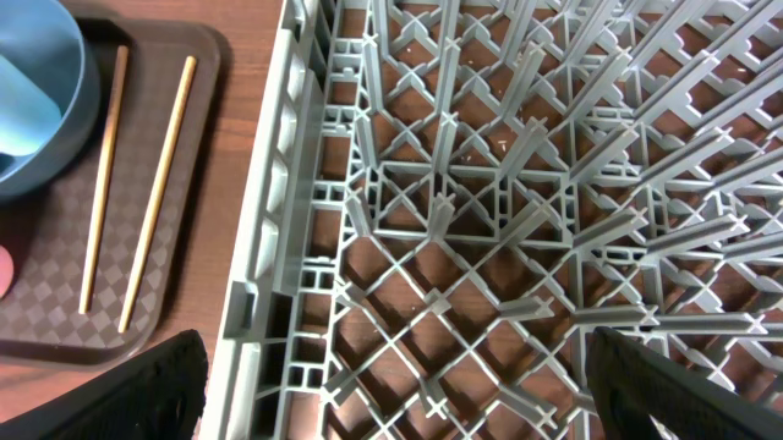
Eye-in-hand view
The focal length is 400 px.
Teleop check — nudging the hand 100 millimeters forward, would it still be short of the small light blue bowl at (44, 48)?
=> yes
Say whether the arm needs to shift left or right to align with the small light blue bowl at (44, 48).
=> left
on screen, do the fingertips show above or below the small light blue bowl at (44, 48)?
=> below
